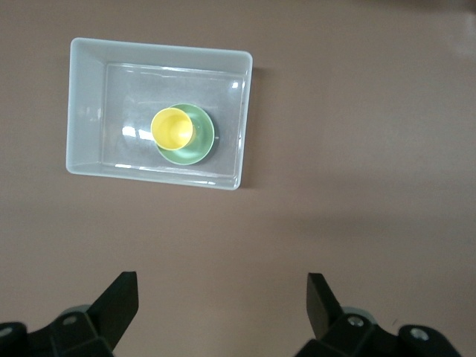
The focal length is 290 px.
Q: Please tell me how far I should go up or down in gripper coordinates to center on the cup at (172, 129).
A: 12.8 cm up.
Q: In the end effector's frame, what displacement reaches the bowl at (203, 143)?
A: 6.4 cm to the left; 10.3 cm up; 42.4 cm forward.
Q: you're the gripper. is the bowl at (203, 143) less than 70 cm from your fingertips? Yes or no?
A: Yes.
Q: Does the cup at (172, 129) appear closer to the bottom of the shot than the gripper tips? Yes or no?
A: No.
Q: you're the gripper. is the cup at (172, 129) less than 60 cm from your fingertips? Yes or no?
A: Yes.
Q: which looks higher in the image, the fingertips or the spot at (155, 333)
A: The fingertips.
